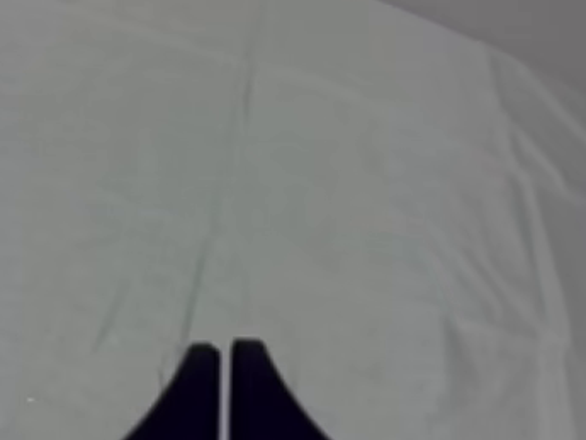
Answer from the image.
Q: Is the point at (x=78, y=435) less than 40 cm away from where the picture was taken?
A: Yes.
Q: how far away is the point at (x=308, y=347) from the camera in this shot
Use cm. Roughly is fine.
A: Along the camera's viewing axis, the point at (x=308, y=347) is 32 cm out.
Q: Looking at this photo, is the point at (x=306, y=287) farther from the camera than the point at (x=540, y=259)?
A: No.
